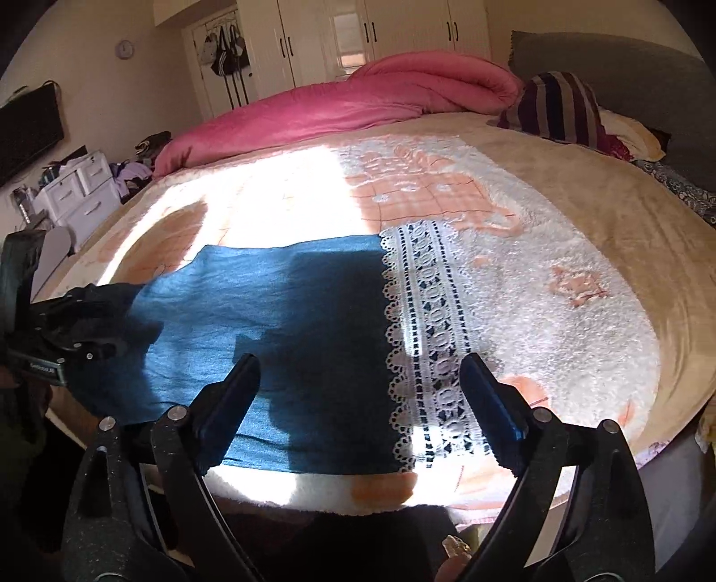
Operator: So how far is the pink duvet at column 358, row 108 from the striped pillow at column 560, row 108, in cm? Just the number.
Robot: 68.1
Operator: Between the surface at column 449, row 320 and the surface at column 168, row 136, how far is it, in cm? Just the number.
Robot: 274.6
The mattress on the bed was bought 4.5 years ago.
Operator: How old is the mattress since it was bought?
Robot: 4.5 years
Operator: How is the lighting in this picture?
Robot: Strong sunlight overexposes parts of the bed, while other areas are in shadow.
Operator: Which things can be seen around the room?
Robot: Bed, bedding, pillows, lace-trimmed fabric, drawers, wardrobe, wall screen, hanging bags, grippers
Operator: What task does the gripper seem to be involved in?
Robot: It seems to be laying out or folding a piece of fabric on a bed.
